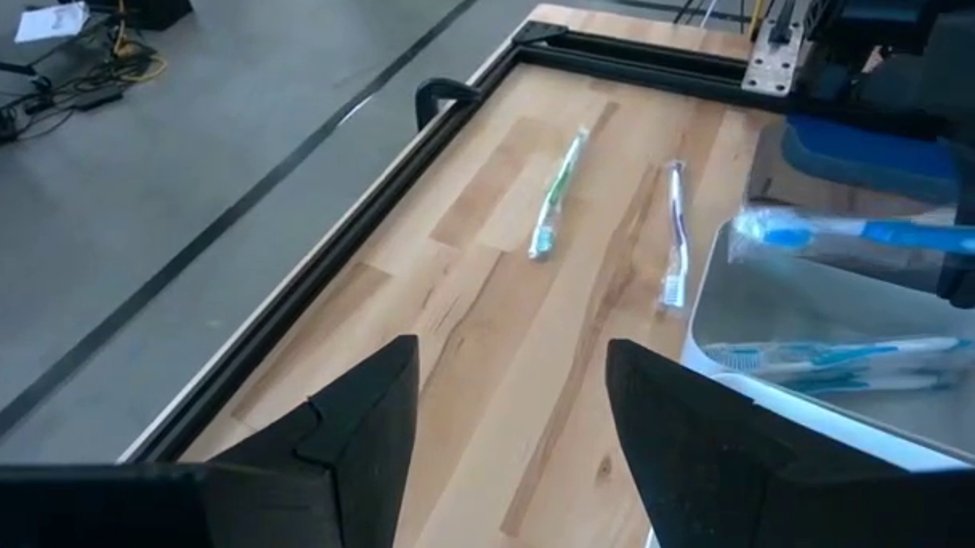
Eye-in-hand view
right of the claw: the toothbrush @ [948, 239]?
yes
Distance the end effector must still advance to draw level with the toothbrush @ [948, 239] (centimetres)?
13.7
